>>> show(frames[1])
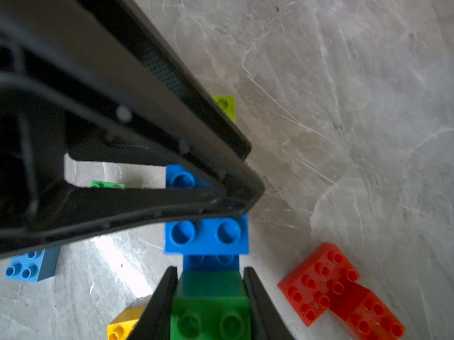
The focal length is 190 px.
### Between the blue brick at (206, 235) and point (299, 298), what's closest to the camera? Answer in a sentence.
Checking the blue brick at (206, 235) against point (299, 298), the one with less depth is the blue brick at (206, 235).

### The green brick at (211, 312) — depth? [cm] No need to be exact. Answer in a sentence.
The green brick at (211, 312) is at a depth of 7 centimetres.

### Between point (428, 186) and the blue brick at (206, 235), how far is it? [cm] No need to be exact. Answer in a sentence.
The segment joining the blue brick at (206, 235) and point (428, 186) has a length of 26 centimetres.

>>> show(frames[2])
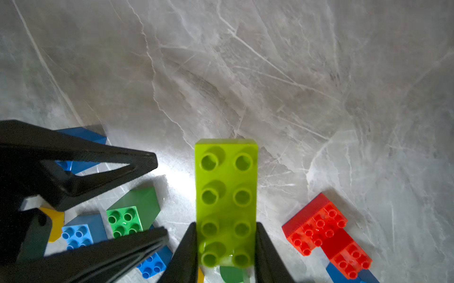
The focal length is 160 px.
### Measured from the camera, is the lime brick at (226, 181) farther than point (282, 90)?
no

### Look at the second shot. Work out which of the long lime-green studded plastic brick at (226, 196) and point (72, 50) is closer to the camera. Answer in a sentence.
For the long lime-green studded plastic brick at (226, 196) versus point (72, 50), closer to the camera is the long lime-green studded plastic brick at (226, 196).

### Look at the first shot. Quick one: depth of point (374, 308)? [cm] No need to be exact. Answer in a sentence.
Point (374, 308) is at a depth of 16 centimetres.

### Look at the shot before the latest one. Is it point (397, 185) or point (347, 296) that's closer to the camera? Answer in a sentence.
Of point (397, 185) and point (347, 296), the shallower in depth is point (347, 296).

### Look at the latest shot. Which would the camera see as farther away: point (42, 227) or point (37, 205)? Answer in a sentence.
Comparing point (42, 227) with point (37, 205), the object at greater depth is point (37, 205).

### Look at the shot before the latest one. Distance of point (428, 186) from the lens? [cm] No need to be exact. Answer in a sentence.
The camera sees point (428, 186) at a depth of 22 centimetres.

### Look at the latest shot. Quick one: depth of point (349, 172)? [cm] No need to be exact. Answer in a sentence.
Point (349, 172) has a depth from the camera of 19 centimetres.

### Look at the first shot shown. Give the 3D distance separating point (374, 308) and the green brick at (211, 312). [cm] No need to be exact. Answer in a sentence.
distance from point (374, 308) to the green brick at (211, 312) is roughly 15 centimetres

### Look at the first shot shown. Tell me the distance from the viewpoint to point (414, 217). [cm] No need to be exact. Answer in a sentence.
From the lens, point (414, 217) is about 21 centimetres away.

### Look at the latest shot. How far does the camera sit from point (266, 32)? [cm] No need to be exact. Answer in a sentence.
Point (266, 32) is at a depth of 16 centimetres.

